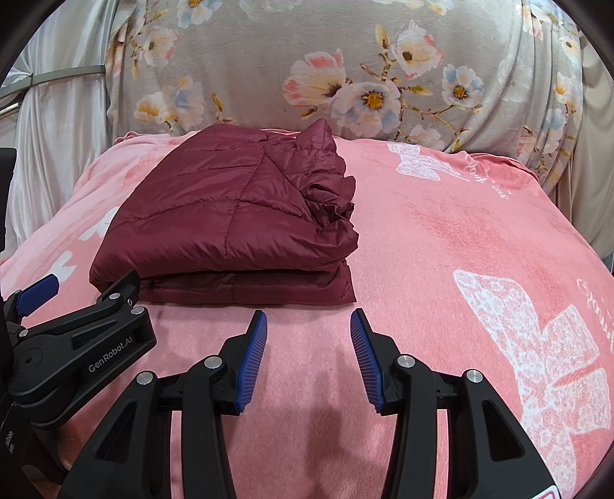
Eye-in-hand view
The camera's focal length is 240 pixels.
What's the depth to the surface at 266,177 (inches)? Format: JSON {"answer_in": 7.4}
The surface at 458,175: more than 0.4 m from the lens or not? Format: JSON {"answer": true}
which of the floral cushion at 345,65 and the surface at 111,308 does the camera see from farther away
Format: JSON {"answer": "floral cushion at 345,65"}
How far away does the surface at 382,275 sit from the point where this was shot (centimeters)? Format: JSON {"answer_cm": 21.7}
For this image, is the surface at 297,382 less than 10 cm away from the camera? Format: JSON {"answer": false}
